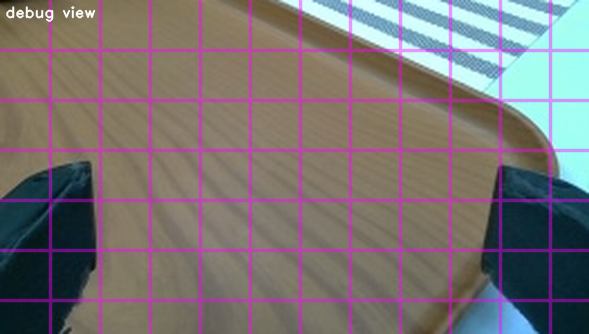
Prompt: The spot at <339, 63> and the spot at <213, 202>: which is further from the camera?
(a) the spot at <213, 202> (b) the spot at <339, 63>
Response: (b) the spot at <339, 63>

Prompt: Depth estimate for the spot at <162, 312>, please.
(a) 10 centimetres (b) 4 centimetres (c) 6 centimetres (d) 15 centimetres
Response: (d) 15 centimetres

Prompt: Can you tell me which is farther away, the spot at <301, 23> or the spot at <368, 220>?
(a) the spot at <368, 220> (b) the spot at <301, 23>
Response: (b) the spot at <301, 23>

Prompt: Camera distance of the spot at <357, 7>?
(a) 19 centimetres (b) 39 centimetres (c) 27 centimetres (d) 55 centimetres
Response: (c) 27 centimetres

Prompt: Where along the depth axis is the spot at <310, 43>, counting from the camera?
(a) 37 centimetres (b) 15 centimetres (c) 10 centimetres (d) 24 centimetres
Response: (d) 24 centimetres

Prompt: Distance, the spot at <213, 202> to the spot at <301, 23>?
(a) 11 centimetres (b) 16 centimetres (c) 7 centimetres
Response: (a) 11 centimetres

